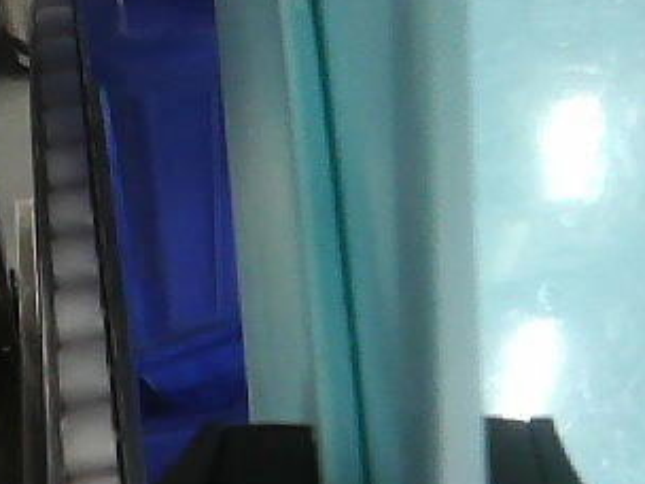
1. What's the camera's distance to the spot at pixel <119, 372>, in cm? A rough figure will do.
50 cm
2. Between the spot at pixel <105, 274> and the spot at pixel <635, 332>, which is nearer the lens?
the spot at pixel <635, 332>
3. Work out how far the spot at pixel <105, 274> is from the spot at pixel <639, 421>. Report lengths in cm. A rough figure will do.
37 cm
4. The spot at pixel <639, 421> — depth, in cm? A rough figure will do.
20 cm
5. How long would a straight line from the spot at pixel <635, 332> to the spot at pixel <501, 357> be, in cm? A rough figure will do.
3 cm
